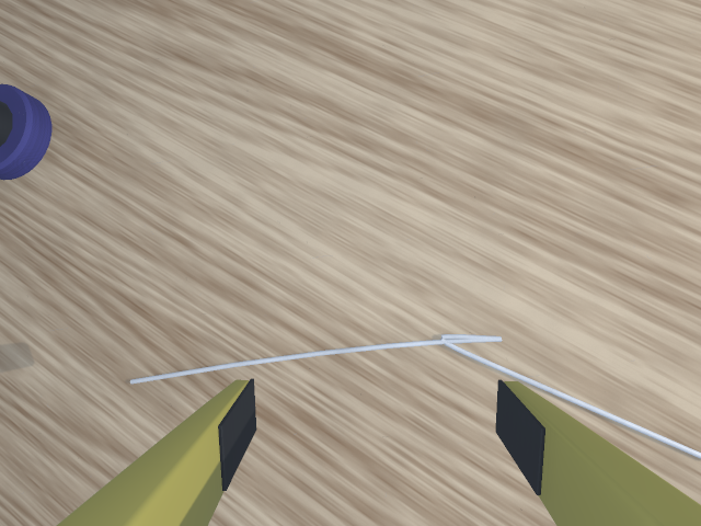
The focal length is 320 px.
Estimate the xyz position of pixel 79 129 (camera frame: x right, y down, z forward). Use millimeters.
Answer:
(-264, -130, 312)

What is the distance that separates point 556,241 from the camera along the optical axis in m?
0.239

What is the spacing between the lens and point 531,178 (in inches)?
9.73

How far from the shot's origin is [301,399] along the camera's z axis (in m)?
0.253

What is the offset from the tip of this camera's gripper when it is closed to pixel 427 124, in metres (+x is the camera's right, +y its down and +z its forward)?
(0.056, -0.158, 0.165)

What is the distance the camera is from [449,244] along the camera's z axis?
9.85 inches

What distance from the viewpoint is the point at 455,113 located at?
26.1 centimetres

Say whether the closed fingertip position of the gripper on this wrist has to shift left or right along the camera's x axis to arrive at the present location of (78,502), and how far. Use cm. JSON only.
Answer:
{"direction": "left", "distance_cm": 23.6}

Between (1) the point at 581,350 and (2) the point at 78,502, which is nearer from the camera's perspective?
(1) the point at 581,350

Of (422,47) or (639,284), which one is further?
(422,47)

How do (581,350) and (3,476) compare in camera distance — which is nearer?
(581,350)

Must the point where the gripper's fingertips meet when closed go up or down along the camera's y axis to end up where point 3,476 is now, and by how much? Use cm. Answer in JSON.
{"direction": "down", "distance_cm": 14.3}

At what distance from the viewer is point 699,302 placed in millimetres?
222

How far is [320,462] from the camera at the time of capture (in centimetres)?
24.5

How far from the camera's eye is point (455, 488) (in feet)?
0.756

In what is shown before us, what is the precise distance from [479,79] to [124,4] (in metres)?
0.355

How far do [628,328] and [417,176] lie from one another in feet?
0.611

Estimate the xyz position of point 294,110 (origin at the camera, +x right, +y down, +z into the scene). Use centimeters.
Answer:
(-5.0, -13.5, 28.2)

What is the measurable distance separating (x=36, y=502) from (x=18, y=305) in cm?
17.3

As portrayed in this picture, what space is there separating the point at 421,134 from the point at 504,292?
0.142 metres

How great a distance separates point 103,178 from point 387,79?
27.7 centimetres

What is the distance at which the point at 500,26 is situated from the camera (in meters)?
0.264

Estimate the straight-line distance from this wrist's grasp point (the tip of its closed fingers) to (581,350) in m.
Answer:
0.205

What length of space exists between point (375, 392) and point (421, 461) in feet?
0.191

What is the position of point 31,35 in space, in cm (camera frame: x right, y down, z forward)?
(-33.3, -23.7, 33.4)
